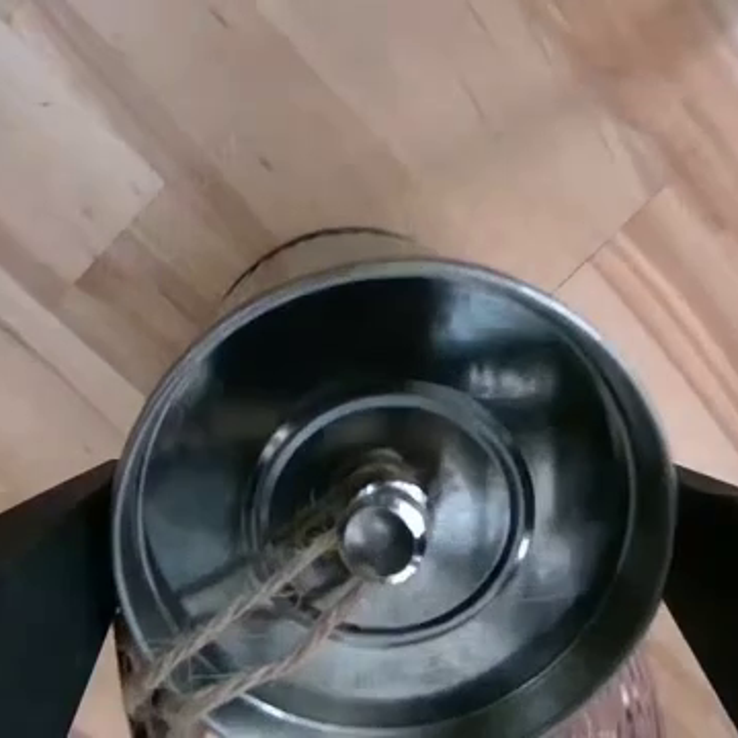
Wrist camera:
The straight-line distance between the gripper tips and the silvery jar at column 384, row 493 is 2.3 centimeters.
